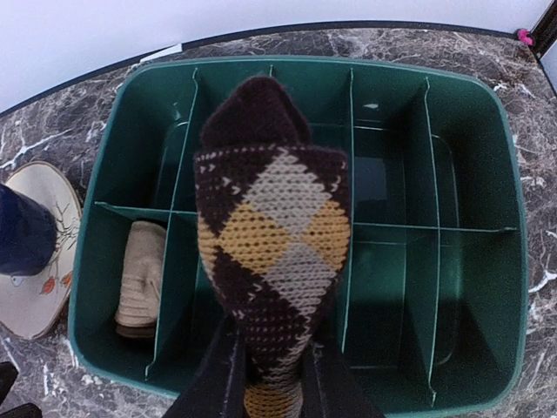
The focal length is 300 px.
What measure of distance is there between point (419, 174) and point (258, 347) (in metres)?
0.223

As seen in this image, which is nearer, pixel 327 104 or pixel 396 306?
pixel 396 306

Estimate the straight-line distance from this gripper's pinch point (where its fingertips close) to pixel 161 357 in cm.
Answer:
14.5

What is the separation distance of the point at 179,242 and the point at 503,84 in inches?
18.45

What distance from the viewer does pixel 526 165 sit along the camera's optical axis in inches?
10.58

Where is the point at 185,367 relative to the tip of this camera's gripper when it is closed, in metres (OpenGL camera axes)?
(-0.069, -0.076, -0.117)

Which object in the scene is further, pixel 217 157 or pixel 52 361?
pixel 52 361

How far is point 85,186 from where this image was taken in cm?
32.2

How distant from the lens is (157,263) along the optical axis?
0.234m

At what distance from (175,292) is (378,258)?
0.580ft

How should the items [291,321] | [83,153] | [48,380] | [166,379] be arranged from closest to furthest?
[291,321]
[166,379]
[48,380]
[83,153]

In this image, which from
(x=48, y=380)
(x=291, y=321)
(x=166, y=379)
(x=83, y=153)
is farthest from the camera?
(x=83, y=153)

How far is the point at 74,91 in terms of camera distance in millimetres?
396

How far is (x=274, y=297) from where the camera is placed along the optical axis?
68 mm

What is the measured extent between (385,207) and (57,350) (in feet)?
1.241

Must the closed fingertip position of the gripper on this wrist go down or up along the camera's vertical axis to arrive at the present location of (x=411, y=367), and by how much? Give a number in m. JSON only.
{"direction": "down", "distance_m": 0.073}

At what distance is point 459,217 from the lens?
25.8cm

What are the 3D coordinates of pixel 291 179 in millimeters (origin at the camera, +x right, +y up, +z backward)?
(5, 6, -67)

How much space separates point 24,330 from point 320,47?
49.6 cm

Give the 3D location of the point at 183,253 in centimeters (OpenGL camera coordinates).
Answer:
(-7.2, -3.7, -23.6)

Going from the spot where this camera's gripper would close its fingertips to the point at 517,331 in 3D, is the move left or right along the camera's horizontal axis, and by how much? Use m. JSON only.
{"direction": "right", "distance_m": 0.171}

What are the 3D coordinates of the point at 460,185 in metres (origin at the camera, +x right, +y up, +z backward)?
(0.193, 0.023, -0.261)

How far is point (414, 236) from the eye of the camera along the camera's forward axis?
0.724 ft

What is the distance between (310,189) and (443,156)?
28.6cm

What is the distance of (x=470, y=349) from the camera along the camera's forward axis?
19.5 centimetres

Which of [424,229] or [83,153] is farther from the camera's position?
[83,153]

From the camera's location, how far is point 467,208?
0.246 meters
